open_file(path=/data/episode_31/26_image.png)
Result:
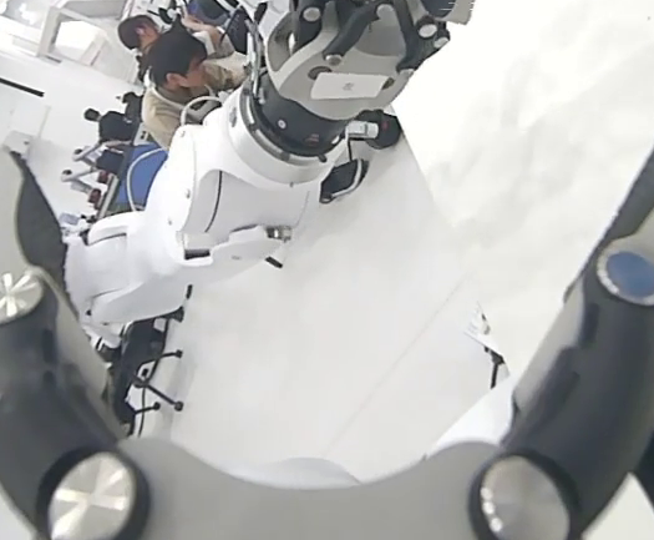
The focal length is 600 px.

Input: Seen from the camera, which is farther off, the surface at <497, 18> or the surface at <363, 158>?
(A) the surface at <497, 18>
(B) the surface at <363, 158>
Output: (B) the surface at <363, 158>
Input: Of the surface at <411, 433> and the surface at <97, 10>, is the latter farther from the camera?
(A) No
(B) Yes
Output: (B) Yes
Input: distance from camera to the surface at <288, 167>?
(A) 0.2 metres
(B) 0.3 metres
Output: (B) 0.3 metres
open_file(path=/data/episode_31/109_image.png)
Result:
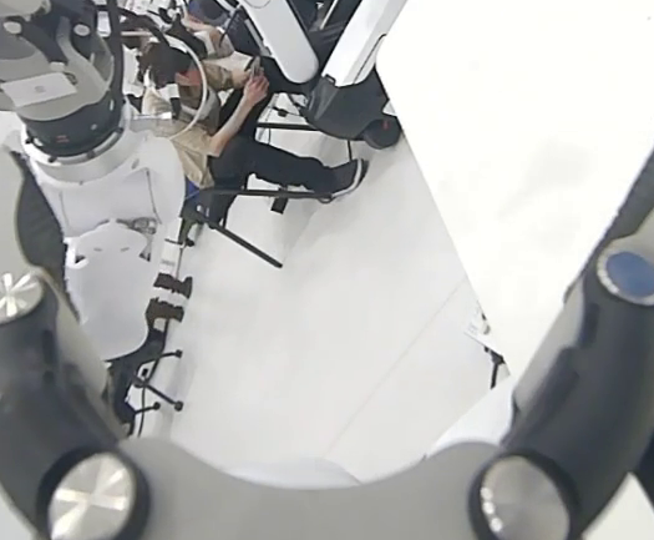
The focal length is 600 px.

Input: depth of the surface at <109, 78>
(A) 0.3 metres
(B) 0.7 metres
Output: (A) 0.3 metres
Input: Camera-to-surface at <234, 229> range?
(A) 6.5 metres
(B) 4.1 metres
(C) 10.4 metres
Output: (B) 4.1 metres
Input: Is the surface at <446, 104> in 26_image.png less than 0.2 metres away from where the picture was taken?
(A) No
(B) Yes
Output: (A) No
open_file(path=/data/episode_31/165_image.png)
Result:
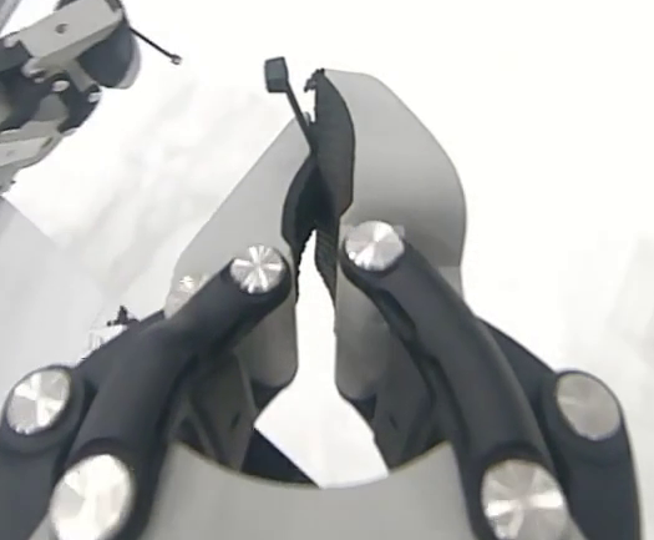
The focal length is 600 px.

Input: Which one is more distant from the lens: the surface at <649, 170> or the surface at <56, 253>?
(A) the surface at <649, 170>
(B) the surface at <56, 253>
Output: (B) the surface at <56, 253>
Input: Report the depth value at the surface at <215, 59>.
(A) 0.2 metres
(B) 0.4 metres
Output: (B) 0.4 metres
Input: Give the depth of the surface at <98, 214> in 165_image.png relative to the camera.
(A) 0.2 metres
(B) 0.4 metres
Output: (B) 0.4 metres
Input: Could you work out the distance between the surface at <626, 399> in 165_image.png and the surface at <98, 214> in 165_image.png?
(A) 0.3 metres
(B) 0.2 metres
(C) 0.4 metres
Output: (C) 0.4 metres
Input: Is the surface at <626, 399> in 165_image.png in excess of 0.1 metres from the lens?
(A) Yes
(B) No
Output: (A) Yes
